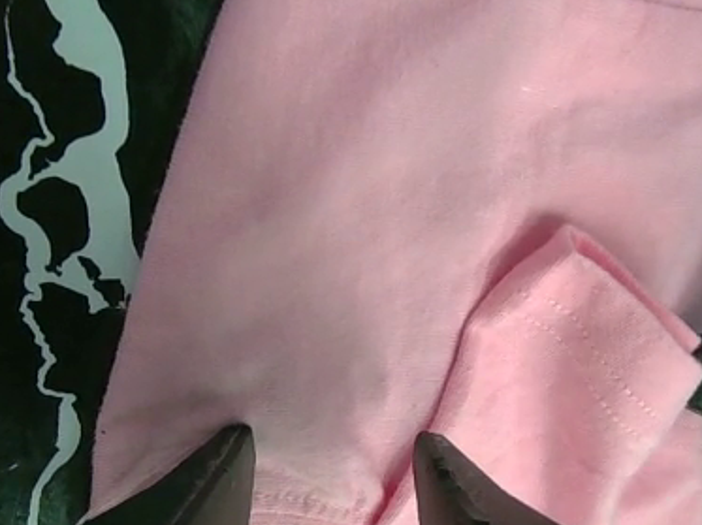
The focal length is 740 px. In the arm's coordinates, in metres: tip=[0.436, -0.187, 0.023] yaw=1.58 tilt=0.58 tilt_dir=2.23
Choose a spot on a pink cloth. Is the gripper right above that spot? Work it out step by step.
Pink cloth: at (458, 91)
Spot straight below the gripper: (312, 428)
Gap right in the image ≈ 0.030 m
Gap up in the image ≈ 0.066 m
Image right, in the arm's axes = (cos(yaw), sin(yaw)) = (cos(1.58), sin(1.58)) = (-0.009, 1.000)
Image up, in the arm's axes = (-sin(yaw), cos(yaw)) = (-1.000, -0.009)
Move = gap right × image right + gap up × image up = 0.030 × (-0.009, 1.000) + 0.066 × (-1.000, -0.009) = (-0.066, 0.029) m
Target = tip + move = (0.436, -0.187) + (-0.066, 0.029) = (0.370, -0.158) m
Distance to move = √((-0.066)² + 0.029²) = 0.072 m
Lined up (within 0.02 m)? 0.072 ≥ 0.02, so no
